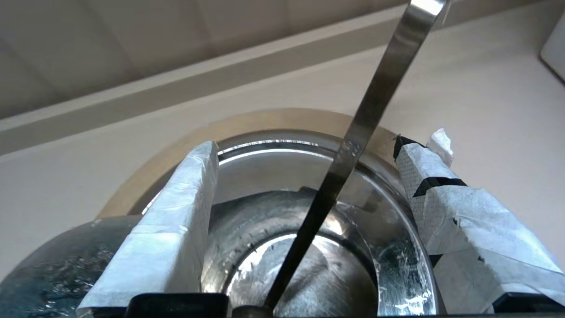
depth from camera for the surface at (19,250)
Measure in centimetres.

Roughly 24.3 centimetres

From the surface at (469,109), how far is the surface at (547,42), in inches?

Roughly 3.5 inches

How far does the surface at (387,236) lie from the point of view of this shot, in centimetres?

Roughly 19.3 centimetres

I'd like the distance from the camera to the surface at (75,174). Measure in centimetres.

Roughly 27.1 centimetres

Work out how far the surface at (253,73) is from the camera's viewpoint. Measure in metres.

Roughly 0.287 metres

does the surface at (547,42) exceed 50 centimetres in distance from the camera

No

